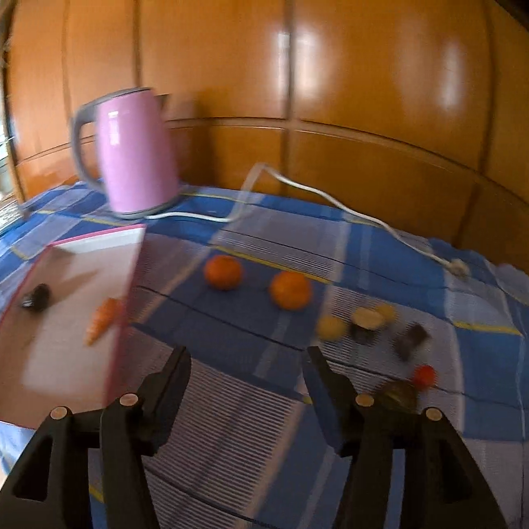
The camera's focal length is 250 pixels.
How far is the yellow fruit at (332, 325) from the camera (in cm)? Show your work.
Real span ≈ 2.4 cm
Edges: (332, 315), (332, 341)
Span in the image = 341 - 315 = 26 px
Distance from the camera = focal length × real span / span in the image = 250 × 2.4 / 26 = 23.1 cm
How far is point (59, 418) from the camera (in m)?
0.056
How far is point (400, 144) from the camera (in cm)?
33.2
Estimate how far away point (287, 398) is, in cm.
18.9
